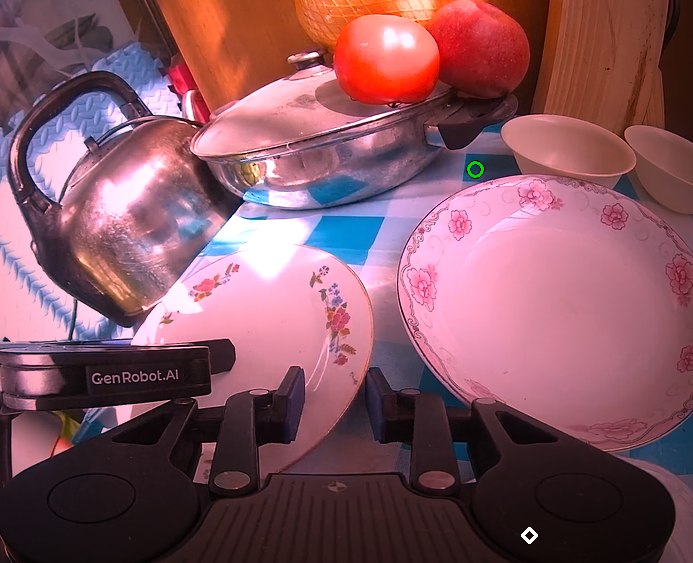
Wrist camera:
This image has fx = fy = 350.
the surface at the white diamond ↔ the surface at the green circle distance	29.7cm.
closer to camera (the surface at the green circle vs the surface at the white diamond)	The surface at the white diamond.
